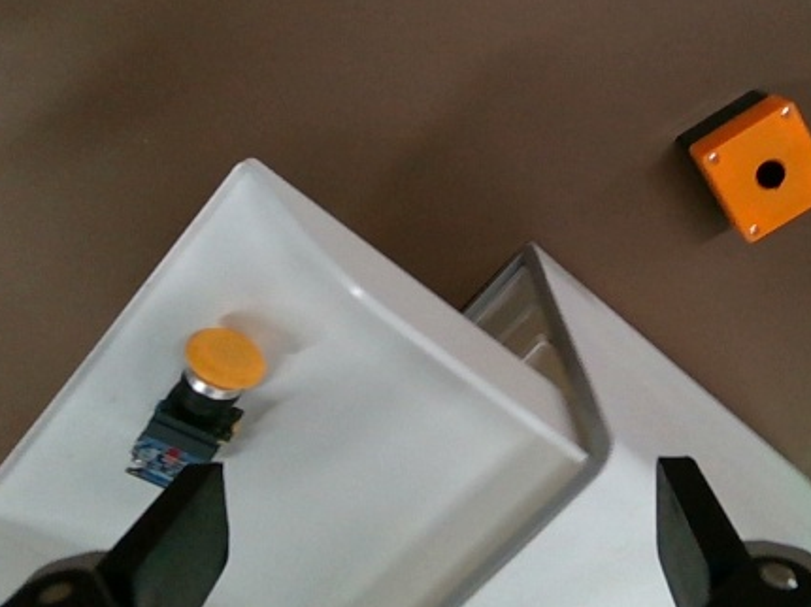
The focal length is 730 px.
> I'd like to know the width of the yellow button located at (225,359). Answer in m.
0.036
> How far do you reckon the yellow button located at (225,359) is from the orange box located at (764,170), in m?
0.382
